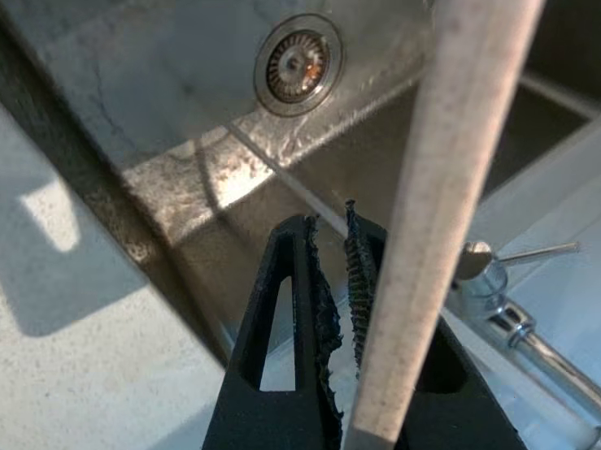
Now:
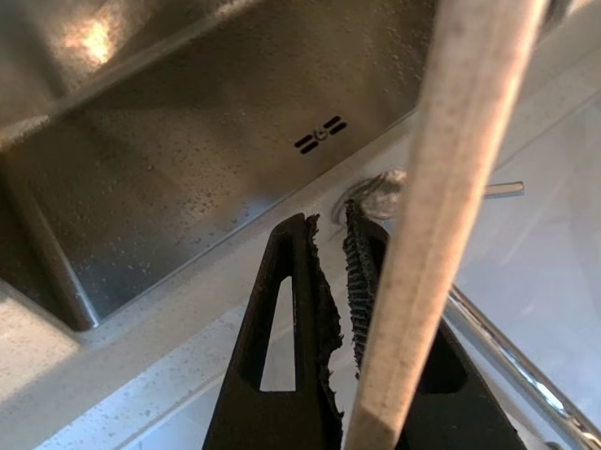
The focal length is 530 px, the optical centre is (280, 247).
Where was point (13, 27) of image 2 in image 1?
[185, 160]
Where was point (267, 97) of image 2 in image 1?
[368, 193]
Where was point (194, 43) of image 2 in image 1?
[309, 158]
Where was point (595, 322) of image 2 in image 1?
out of view
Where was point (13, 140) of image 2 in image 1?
[180, 239]
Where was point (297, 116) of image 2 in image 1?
[392, 206]
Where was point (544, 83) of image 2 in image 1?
out of view
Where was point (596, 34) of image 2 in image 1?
out of view
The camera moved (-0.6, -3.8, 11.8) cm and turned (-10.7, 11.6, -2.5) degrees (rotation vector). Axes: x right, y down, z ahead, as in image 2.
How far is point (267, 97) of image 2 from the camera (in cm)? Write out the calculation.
Match in image 1: (368, 193)
Lens distortion: small
Corrected for the turn = (368, 193) rotated by (10.7, -11.6, 2.5) degrees = (265, 93)
Parallax in y = 93 - 97 = -4 px, too small to triangulate
Estimated depth ≈ 47.3 cm
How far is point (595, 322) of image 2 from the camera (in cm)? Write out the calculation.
Match in image 1: out of view, so can't triangulate
Estimated depth ≈ 46.7 cm
